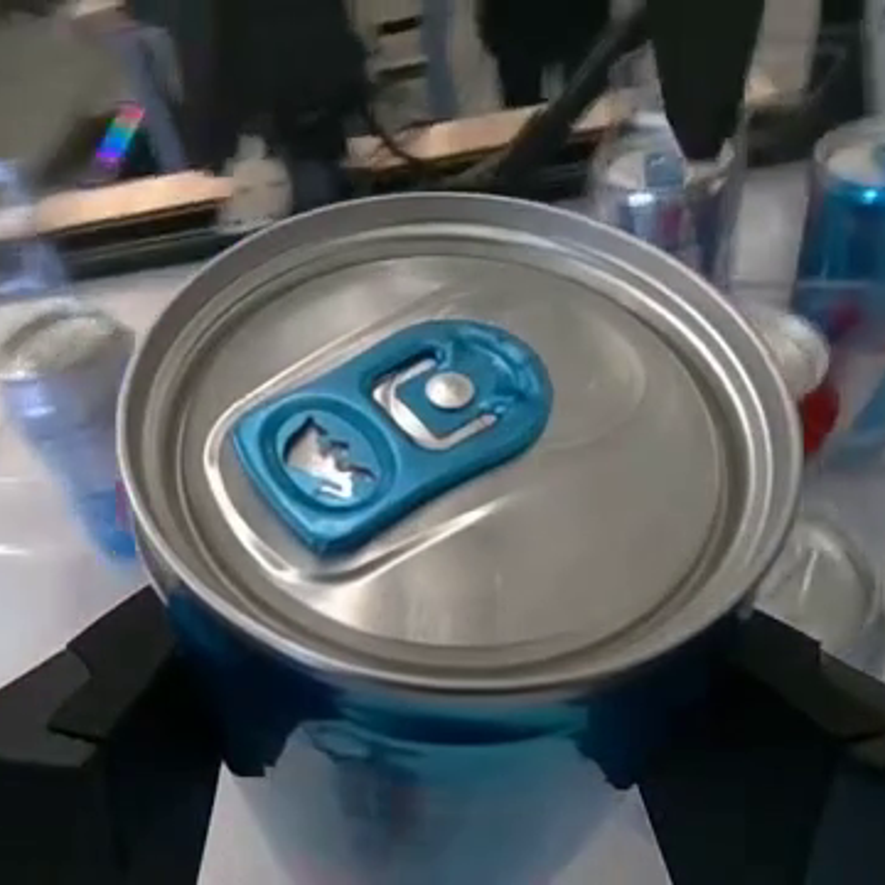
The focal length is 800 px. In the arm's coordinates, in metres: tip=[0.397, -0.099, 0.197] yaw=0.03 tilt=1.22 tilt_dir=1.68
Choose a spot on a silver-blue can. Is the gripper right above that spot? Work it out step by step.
Silver-blue can: pixel (458, 438)
Where the gripper would land: (430, 588)
Offset right in the image ≈ 0.008 m
Offset up in the image ≈ -0.014 m (measured parallel to the ground, though from here the point appears above the landing spot)
Image right, in the arm's axes = (cos(yaw), sin(yaw)) = (cos(0.03), sin(0.03)) = (1.000, 0.030)
Image up, in the arm's axes = (-sin(yaw), cos(yaw)) = (-0.030, 1.000)
Move = offset right × image right + offset up × image up = 0.008 × (1.000, 0.030) + (-0.014) × (-0.030, 1.000) = (0.008, -0.014) m
Goal = tip + move = (0.397, -0.099) + (0.008, -0.014) = (0.405, -0.113) m
Distance to move = √(0.008² + (-0.014)²) = 0.016 m
Lined up (within 0.02 m)? 0.016 < 0.02, so yes
